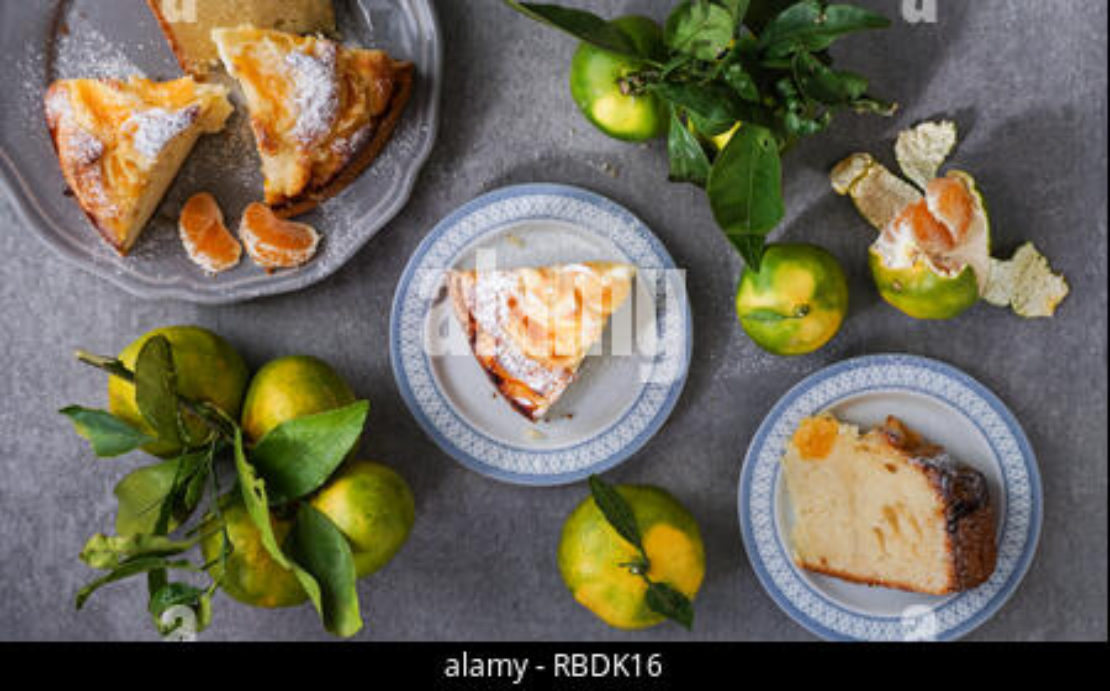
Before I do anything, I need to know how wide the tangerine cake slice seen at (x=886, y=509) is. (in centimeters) Approximately 7.6 centimeters
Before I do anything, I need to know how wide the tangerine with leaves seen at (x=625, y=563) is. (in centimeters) Approximately 6.6 centimeters
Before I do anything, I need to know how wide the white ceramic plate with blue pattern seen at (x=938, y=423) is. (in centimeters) Approximately 14.6 centimeters
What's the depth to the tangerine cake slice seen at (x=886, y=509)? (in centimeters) Approximately 69.8 centimeters
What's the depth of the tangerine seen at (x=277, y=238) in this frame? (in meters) Approximately 0.691 meters
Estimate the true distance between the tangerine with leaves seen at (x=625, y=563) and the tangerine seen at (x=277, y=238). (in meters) Approximately 0.224 meters
